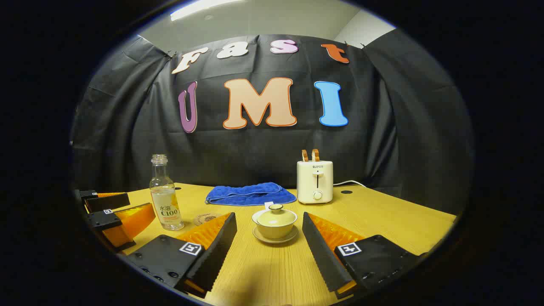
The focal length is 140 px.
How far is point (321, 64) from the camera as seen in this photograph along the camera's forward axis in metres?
0.699

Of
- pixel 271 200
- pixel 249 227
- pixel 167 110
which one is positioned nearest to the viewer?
pixel 249 227

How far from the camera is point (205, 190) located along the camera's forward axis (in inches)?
24.91

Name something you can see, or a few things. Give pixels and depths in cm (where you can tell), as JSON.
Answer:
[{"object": "lidded yellow teacup", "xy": [274, 222], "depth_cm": 21.7}, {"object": "white toaster", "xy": [315, 182], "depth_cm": 43.3}, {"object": "folded blue cloth", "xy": [251, 194], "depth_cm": 52.1}, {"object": "table", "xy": [382, 220]}, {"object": "bottle", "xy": [165, 195], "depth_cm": 21.9}]

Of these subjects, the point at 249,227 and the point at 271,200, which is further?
the point at 271,200

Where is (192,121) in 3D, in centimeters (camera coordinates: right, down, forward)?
(-46.6, -23.4, 67.0)

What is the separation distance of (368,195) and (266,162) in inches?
20.87

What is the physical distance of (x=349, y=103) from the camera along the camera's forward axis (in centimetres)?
68.0

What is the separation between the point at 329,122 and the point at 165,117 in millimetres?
1083

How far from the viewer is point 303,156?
560 millimetres

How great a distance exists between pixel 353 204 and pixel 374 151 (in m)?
0.477

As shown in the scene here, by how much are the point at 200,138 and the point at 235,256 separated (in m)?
0.702

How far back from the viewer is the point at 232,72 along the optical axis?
2.287ft

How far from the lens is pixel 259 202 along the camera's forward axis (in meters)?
0.457

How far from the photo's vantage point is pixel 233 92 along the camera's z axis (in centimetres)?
69.3

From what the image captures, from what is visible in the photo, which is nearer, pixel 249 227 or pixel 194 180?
pixel 249 227

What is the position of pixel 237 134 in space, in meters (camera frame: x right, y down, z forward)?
(-0.187, -0.137, 0.702)

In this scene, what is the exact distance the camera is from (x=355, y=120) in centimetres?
67.2
